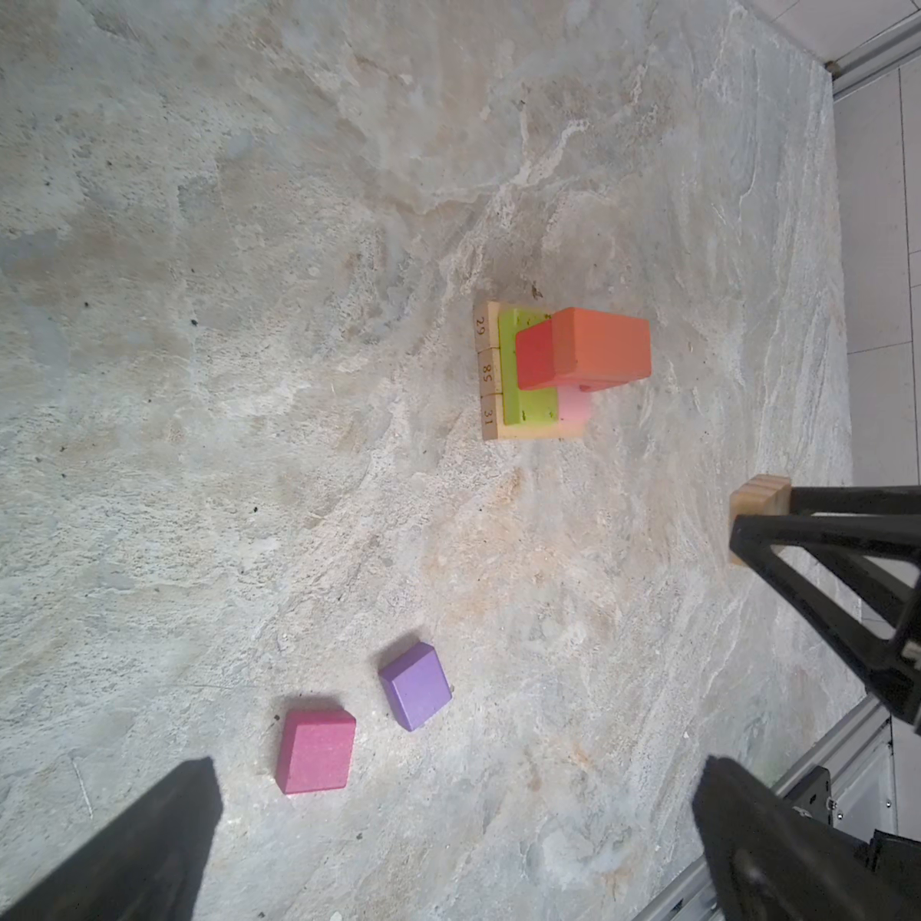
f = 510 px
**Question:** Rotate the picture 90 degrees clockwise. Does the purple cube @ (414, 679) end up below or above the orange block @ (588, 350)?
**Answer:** Above

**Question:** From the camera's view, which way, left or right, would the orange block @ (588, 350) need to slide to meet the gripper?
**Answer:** Left

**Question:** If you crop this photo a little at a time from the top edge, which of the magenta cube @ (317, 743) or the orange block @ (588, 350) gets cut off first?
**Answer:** The orange block

